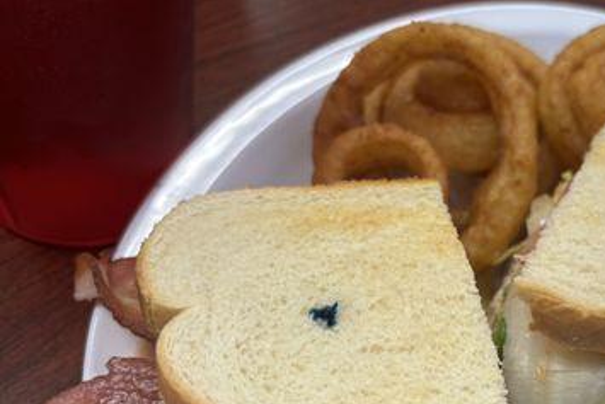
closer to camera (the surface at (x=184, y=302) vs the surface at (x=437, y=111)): The surface at (x=184, y=302).
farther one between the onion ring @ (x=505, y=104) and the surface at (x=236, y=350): The onion ring @ (x=505, y=104).
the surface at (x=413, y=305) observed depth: 0.461 m.
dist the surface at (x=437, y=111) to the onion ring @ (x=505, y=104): 0.033 m.
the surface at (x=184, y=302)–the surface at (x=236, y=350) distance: 0.023 m.
